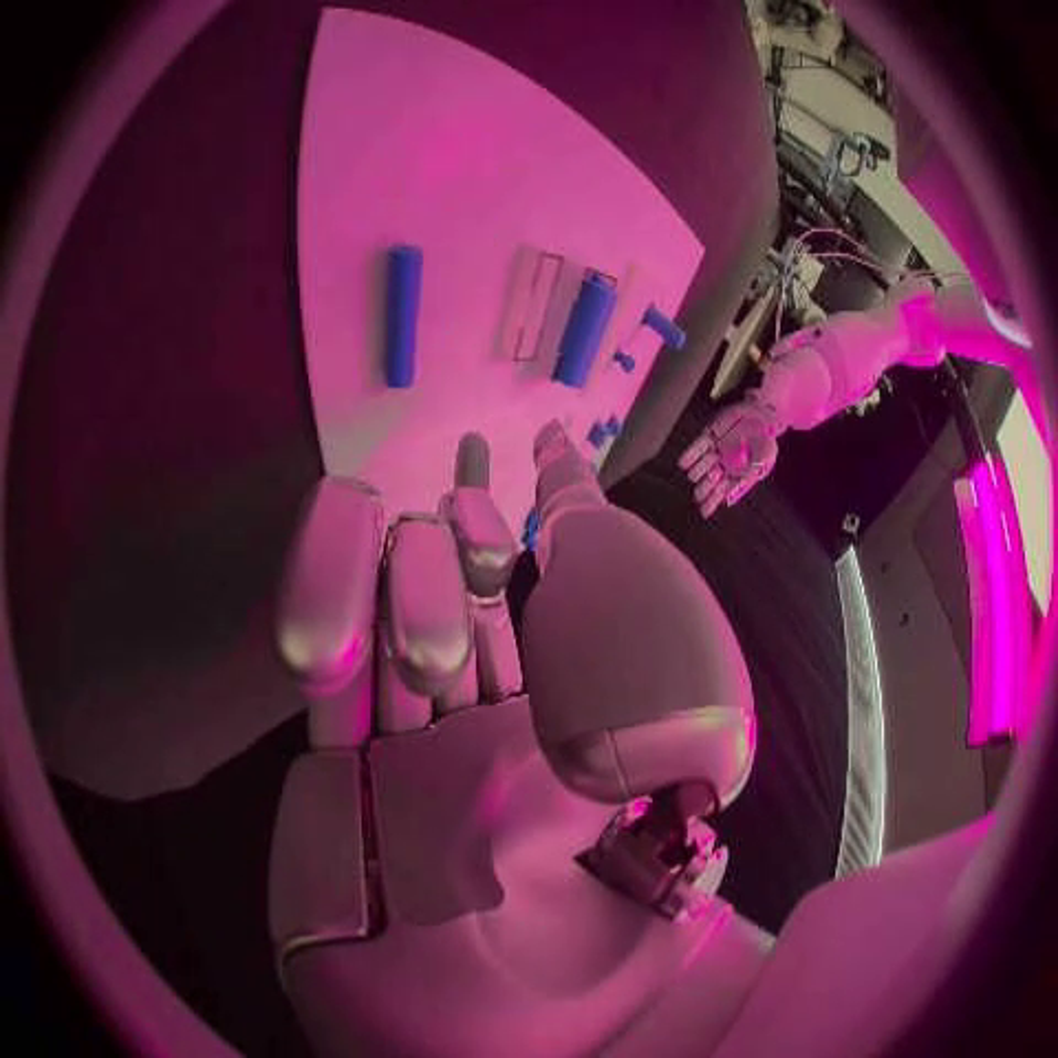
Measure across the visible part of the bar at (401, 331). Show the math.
Physical size ≈ 4.8 cm
Endpoints: (400, 387), (405, 246)
Apparent size = √((405 − 400)² + (387 − 246)²) = 141 px
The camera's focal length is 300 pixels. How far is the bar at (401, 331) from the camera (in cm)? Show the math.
Depth = focal length × physical size ÷ apparent size = 300 × 4.8 ÷ 141 = 10.2 cm
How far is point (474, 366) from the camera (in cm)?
16.4
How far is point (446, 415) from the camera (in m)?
0.172
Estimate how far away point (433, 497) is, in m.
0.204
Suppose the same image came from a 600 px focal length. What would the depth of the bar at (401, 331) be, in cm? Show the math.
Depth = focal length × physical size ÷ apparent size = 600 × 4.8 ÷ 141 = 20.4 cm
